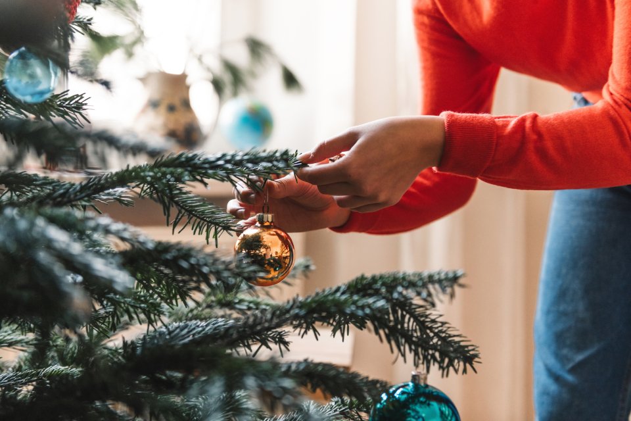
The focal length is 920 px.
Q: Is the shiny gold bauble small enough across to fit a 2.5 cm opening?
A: nope
